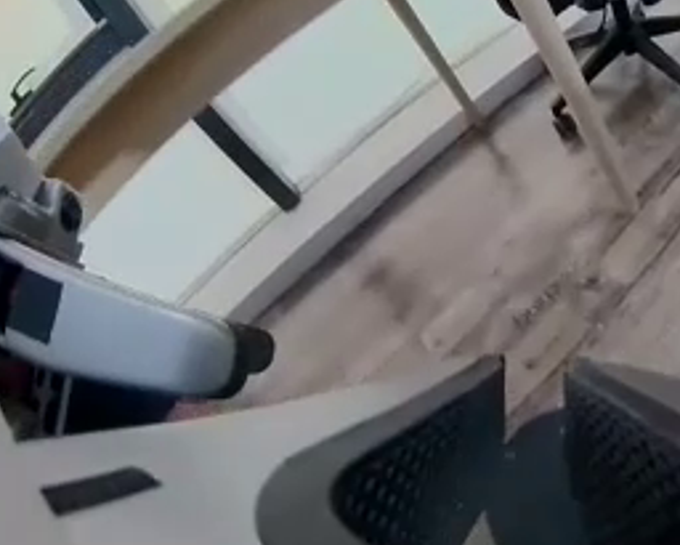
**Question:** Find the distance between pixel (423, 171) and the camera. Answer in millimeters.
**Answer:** approximately 1233 mm

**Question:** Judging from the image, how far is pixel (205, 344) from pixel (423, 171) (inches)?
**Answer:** approximately 46.7 in

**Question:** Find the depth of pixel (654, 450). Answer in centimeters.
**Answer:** approximately 5.9 cm

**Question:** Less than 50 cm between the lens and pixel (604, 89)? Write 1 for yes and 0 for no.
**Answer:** 0

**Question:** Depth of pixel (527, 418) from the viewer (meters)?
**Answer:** approximately 0.646 m

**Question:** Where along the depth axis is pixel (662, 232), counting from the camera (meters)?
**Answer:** approximately 0.596 m

